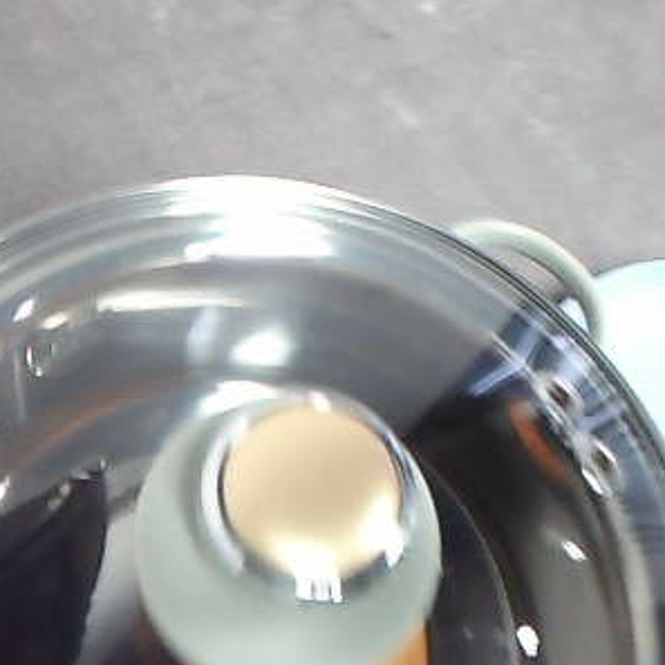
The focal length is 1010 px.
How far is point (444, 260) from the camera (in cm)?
33.4
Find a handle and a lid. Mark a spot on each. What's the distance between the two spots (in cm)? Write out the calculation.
Handle: pixel (522, 240), depth ~ 36.3 cm
Lid: pixel (397, 594), depth ~ 22.6 cm
Gap in the image plane ~ 9.6 cm
Depth gap = 36.3 - 22.6 = 13.7 cm
Straight-line distance = sqrt(gap in the image plane**2 + depth gap**2) = sqrt(9.6**2 + 13.7**2) = 16.7 cm
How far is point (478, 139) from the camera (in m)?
0.55
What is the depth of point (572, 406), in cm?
31.8
